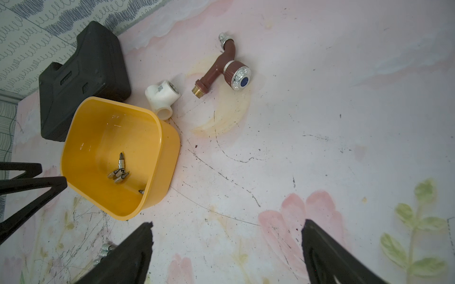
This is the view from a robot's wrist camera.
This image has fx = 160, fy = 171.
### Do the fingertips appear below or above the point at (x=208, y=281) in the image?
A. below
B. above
B.

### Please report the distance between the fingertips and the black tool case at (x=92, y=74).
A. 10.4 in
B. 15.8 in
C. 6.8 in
B.

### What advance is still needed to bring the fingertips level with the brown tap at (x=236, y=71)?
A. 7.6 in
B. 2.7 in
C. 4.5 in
A.

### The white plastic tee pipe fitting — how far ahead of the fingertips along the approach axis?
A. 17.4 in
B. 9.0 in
B.

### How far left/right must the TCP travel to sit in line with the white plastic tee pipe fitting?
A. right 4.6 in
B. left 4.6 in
B.

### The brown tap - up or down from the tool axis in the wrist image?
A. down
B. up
B.

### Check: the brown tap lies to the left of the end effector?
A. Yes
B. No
B.

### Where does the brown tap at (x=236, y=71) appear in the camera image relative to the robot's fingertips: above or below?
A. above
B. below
A.

